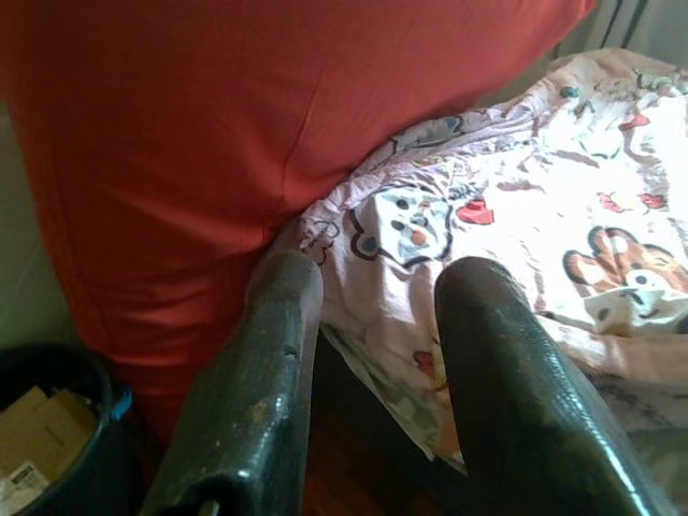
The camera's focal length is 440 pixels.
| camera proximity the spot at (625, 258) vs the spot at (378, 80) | the spot at (378, 80) |
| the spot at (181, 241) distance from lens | 55.4cm |
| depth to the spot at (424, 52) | 53.6cm |
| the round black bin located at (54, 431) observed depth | 68.5cm |
